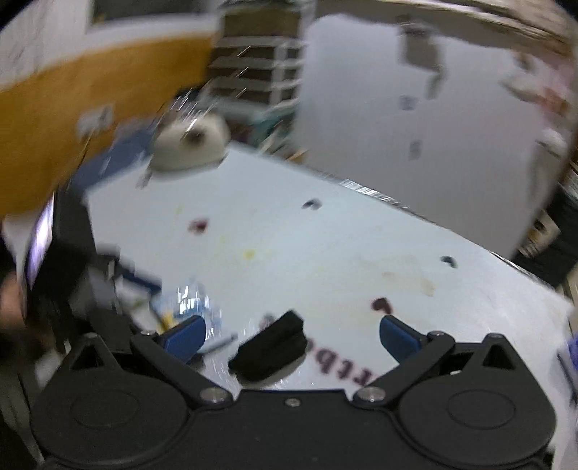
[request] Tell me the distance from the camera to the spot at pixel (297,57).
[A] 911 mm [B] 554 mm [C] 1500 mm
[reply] [A]
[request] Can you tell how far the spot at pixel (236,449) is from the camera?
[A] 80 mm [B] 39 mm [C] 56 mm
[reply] [B]
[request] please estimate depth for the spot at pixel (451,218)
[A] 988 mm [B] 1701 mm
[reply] [A]
